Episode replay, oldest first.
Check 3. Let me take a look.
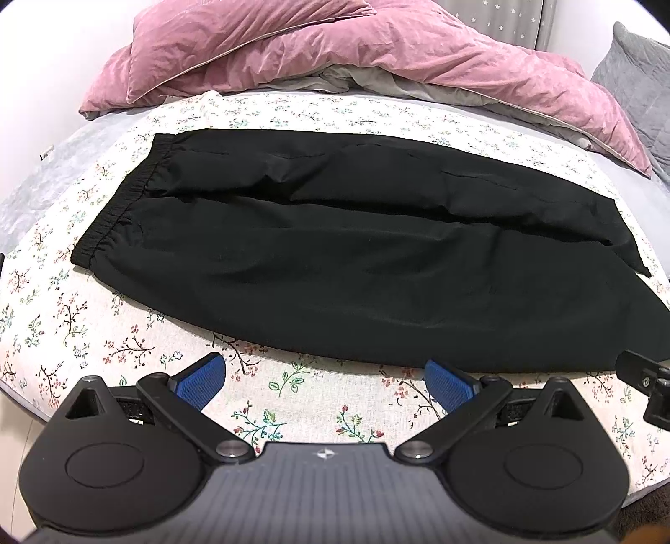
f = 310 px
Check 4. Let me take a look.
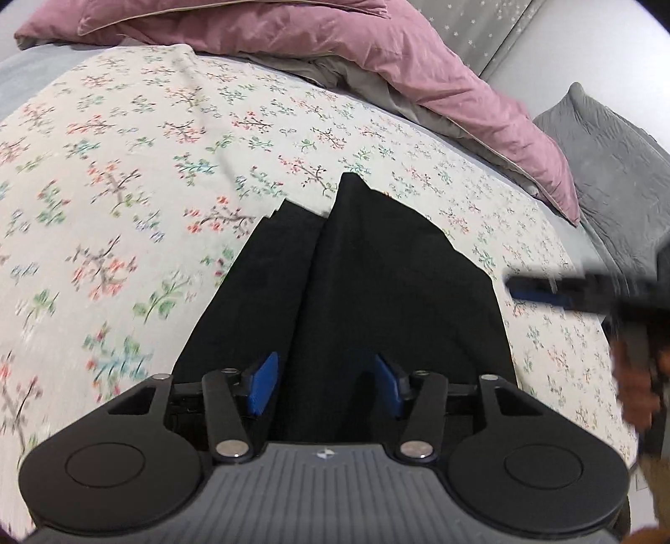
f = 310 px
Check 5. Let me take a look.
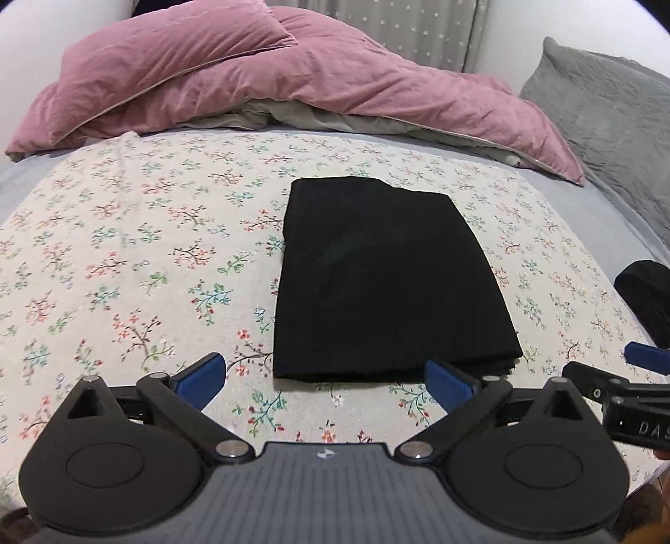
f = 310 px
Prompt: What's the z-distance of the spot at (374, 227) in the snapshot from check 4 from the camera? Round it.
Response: Somewhere near 26 centimeters.

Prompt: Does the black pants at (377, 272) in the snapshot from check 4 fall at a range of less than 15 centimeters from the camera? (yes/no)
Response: No

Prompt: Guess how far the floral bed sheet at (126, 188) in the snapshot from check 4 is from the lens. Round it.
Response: The depth is 20 centimeters.

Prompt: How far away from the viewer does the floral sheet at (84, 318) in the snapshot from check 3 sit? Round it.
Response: It's 26 centimeters away.

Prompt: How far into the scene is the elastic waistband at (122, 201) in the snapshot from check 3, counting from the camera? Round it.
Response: The depth is 36 centimeters.

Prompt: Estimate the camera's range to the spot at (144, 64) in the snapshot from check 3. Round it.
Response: Estimated at 56 centimeters.

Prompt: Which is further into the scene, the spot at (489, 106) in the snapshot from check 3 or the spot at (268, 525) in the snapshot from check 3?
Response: I'd go with the spot at (489, 106) in the snapshot from check 3.

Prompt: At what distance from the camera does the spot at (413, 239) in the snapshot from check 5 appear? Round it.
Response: About 30 centimeters.

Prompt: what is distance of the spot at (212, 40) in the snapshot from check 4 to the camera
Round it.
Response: About 41 centimeters.

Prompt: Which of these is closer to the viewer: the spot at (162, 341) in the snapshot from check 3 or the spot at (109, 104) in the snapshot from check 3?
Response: Should be the spot at (162, 341) in the snapshot from check 3.

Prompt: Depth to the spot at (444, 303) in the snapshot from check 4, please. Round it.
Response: The camera is 24 centimeters from the spot at (444, 303) in the snapshot from check 4.

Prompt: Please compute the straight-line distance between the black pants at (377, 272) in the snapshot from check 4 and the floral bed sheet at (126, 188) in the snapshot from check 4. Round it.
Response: About 21 centimeters, straight-line.

